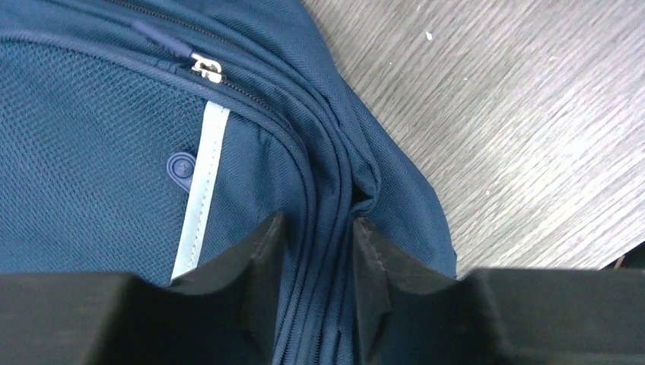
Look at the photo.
> Please report the distance between the lens and the surface at [194, 42].
139 mm.
> For the log: distance between the surface at [321, 106] and the surface at [194, 42]?
61 mm.
> Tell me how far into the scene the surface at [541, 153] sits, measured from the camera.
145 mm.
